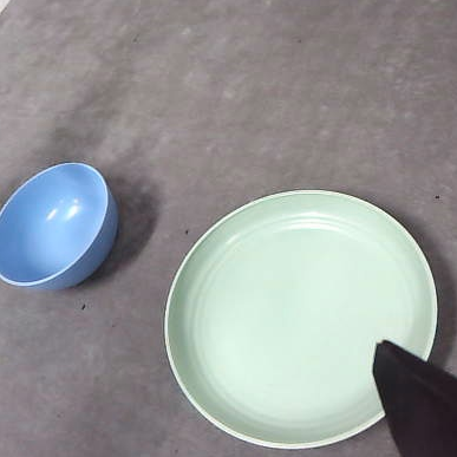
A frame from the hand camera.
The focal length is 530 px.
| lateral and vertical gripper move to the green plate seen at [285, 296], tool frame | Right: 0.08 m, down: 0.13 m. |
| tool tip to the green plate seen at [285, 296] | 0.31 m. |
